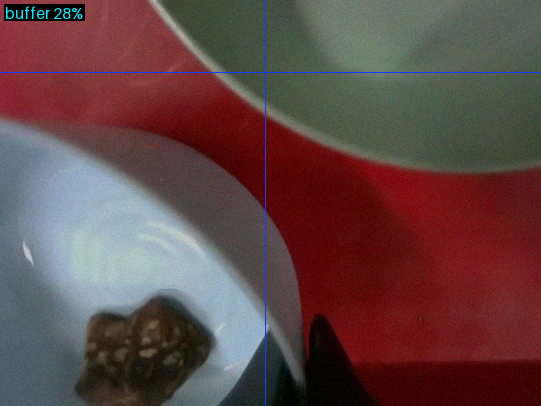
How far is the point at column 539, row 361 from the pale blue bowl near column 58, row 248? Best guess: 165 mm.
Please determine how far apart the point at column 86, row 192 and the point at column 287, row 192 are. That's roughly 57 mm.
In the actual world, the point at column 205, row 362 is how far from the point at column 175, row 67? Around 91 mm.
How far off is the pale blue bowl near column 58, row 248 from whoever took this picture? About 114 mm from the camera.
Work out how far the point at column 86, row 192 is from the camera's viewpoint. Roughly 105 mm.
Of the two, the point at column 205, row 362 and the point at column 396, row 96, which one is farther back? The point at column 205, row 362 is the more distant one.
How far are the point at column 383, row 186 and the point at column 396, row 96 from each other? I get 27 mm.
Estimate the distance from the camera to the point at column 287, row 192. Close to 115 mm.
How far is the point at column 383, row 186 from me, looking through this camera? Depth: 110 mm.
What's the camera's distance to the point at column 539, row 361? 122 mm, roughly.
